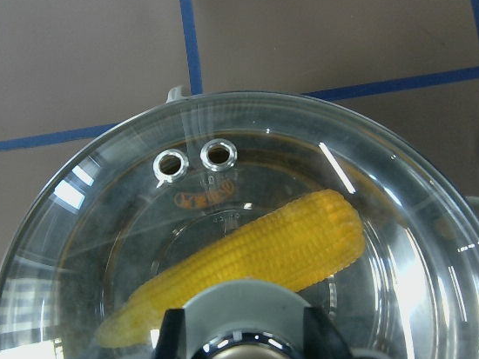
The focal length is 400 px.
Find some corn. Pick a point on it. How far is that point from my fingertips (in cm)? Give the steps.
Where the fingertips would meet: pixel (244, 330), depth ≈ 16.0 cm
Corn: pixel (301, 242), depth ≈ 23.4 cm
Ahead = object depth - fingertip depth = 23.4 - 16.0 = 7.4 cm
Right of the fingertips ≈ 3.8 cm
Down from the fingertips ≈ -2.3 cm
Distance = √(ahead² + right² + down²) = √(7.4² + 3.8² + (-2.3)²) = 8.6 cm
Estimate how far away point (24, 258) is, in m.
0.209
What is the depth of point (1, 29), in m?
0.362
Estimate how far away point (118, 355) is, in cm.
24.7
